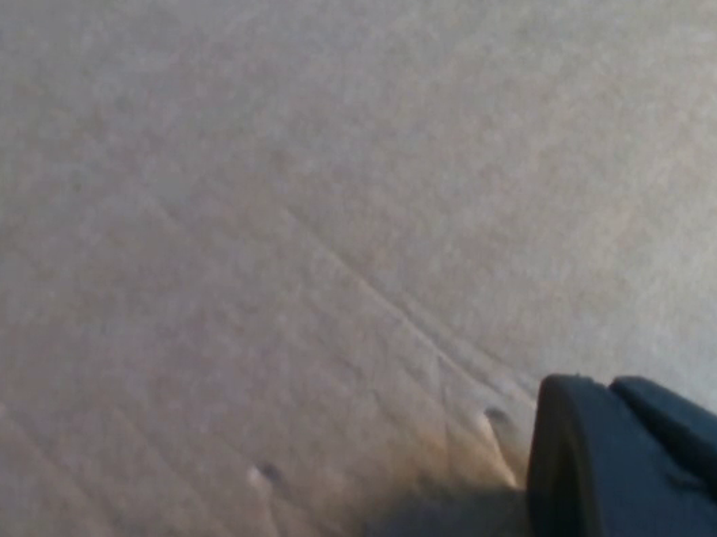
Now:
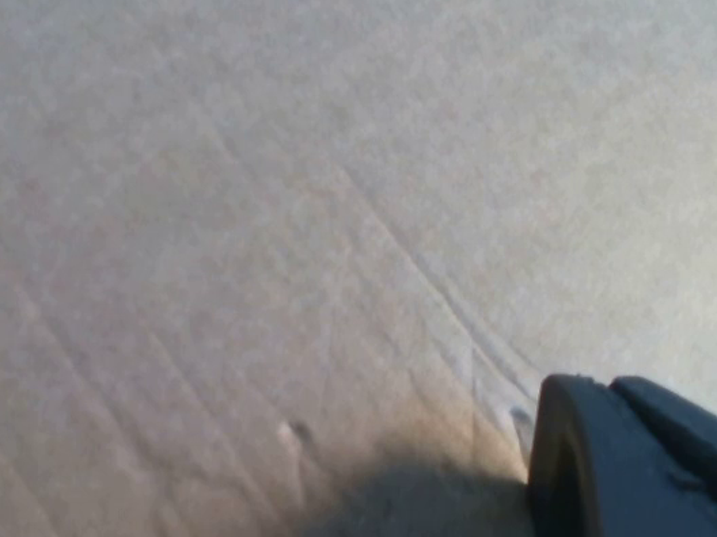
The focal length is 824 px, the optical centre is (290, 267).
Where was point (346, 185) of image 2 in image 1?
[291, 224]
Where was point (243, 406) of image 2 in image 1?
[210, 459]
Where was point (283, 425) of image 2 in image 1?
[251, 470]
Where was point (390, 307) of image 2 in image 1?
[347, 333]
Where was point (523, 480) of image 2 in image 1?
[509, 482]
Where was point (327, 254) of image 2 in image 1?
[279, 295]
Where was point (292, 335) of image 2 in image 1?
[252, 381]
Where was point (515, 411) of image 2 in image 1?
[490, 411]
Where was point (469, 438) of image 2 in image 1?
[443, 447]
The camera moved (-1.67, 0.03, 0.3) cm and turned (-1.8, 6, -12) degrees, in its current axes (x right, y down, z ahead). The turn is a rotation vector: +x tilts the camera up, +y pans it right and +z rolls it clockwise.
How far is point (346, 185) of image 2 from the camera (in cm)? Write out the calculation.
In image 1: (291, 224)
Lens distortion: small
Corrected for the turn = (291, 224) rotated by (1.8, -6, 12) degrees = (217, 190)
Shift in x = 217 − 346 = -129 px
Pixels from centre = 217 − 290 = -73 px
Depth = (focal length × move right − pixels from centre × move ahead) / shift = (824 × (-1.67) − (-73) × 0.3) / (-129) = (-1376.08 − (-21.9)) / (-129) = -1354.18 / (-129) = 10.5 cm
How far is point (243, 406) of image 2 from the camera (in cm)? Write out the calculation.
In image 1: (210, 459)
Lens distortion: small
Corrected for the turn = (210, 459) rotated by (1.8, -6, 12) degrees = (87, 405)
Shift in x = 87 − 243 = -156 px
Pixels from centre = 87 − 290 = -203 px
Depth = (focal length × move right − pixels from centre × move ahead) / shift = (824 × (-1.67) − (-203) × 0.3) / (-156) = (-1376.08 − (-60.9)) / (-156) = -1315.18 / (-156) = 8.4 cm
